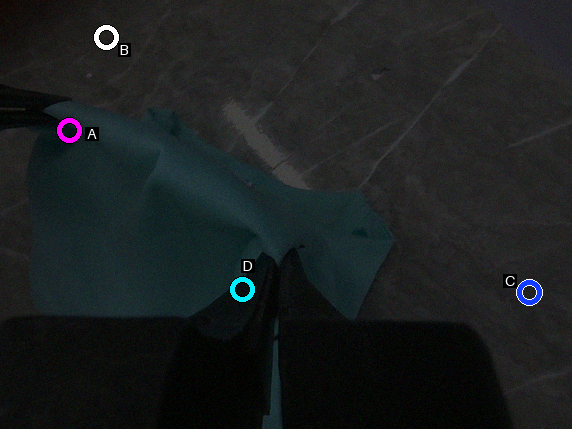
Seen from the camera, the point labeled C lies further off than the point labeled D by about 0.138 m.
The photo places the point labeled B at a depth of 0.314 m.
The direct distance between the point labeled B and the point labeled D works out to 0.320 m.
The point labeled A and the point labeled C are 0.307 m apart.
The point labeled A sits 0.198 m from the camera.
